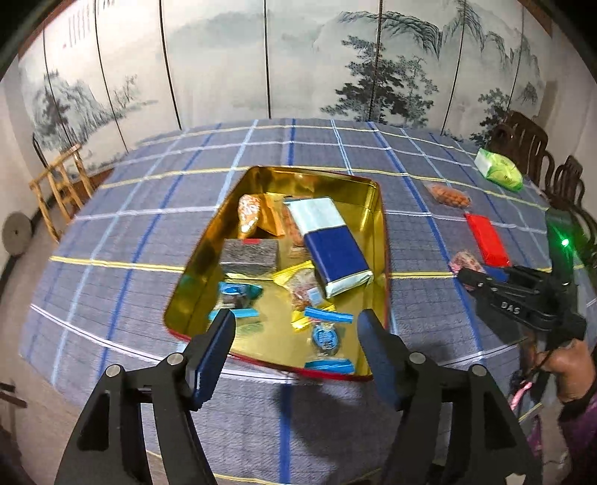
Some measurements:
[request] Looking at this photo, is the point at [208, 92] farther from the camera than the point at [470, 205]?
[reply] Yes
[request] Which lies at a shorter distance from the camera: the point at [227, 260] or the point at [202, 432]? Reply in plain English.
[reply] That's the point at [202, 432].
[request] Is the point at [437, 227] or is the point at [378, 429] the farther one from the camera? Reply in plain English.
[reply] Probably the point at [437, 227].
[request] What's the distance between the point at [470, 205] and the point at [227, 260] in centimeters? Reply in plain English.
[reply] About 42.1 cm.
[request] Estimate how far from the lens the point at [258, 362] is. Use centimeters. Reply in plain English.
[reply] Depth: 14.6 cm.
